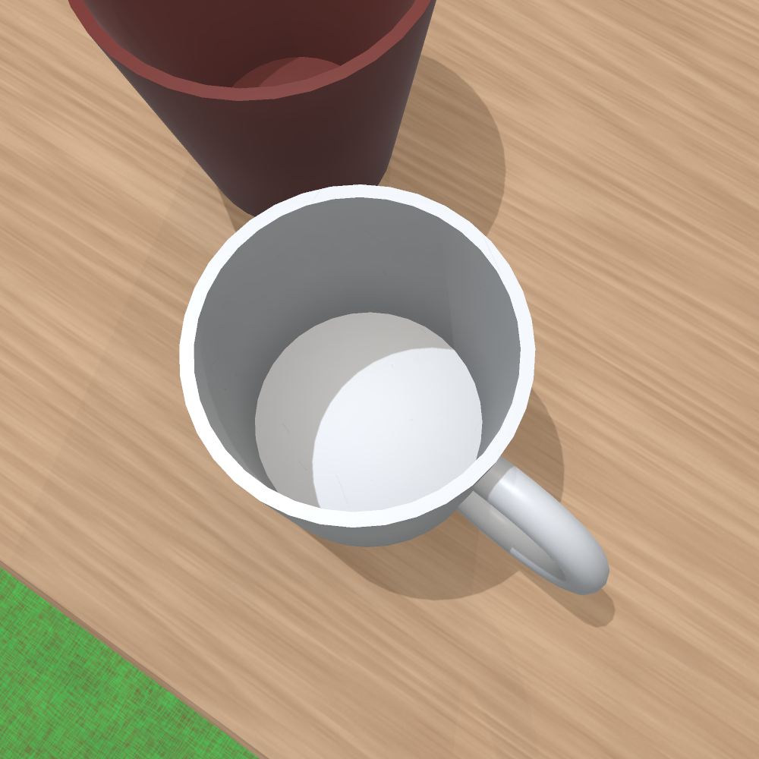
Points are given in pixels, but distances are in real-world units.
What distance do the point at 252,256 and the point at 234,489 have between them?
87mm

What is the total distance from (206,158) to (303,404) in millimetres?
75

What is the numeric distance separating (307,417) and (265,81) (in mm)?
114

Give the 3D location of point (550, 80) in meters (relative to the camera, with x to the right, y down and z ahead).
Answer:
(0.057, -0.100, 0.277)

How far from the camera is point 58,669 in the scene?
3.537ft

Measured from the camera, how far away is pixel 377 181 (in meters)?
0.26

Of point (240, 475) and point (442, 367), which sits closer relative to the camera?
point (240, 475)

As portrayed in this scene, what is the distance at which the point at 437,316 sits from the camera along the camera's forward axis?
0.777ft

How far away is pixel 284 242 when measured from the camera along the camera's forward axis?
19.1 cm

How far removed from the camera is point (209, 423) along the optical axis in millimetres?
168

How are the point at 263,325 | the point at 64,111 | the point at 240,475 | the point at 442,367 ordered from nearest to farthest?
1. the point at 240,475
2. the point at 263,325
3. the point at 442,367
4. the point at 64,111

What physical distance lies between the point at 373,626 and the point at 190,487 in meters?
0.07

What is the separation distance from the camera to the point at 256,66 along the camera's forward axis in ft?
0.90

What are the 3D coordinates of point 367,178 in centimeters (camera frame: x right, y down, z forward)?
(-0.4, -6.0, 24.9)

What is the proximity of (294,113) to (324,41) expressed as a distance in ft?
0.32

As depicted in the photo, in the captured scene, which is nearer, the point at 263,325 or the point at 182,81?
the point at 182,81

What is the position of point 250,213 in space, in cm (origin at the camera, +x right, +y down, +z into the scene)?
(-4.1, -5.3, 26.6)

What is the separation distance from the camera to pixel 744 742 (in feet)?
0.74

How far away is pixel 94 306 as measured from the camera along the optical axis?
26.1cm

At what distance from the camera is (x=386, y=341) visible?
252mm

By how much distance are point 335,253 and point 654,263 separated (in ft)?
0.36

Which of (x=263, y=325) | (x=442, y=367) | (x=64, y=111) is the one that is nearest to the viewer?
(x=263, y=325)

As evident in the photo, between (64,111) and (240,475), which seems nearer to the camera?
(240,475)
